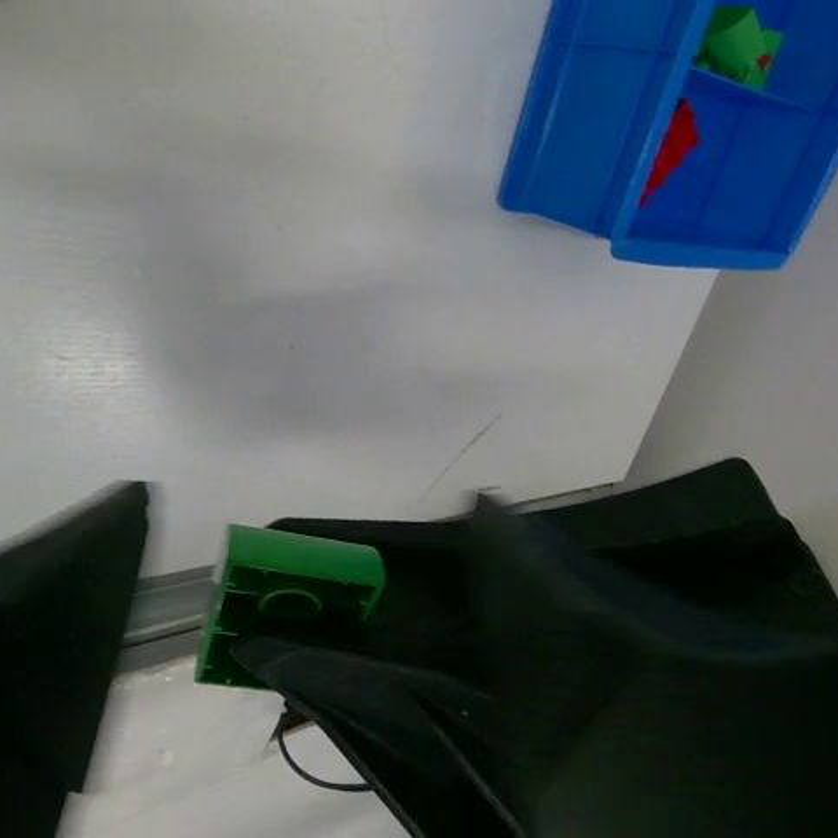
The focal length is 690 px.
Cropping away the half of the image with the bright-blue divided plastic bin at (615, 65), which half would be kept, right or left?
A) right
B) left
B
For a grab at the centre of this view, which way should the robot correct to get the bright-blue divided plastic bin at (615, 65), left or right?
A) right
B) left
A
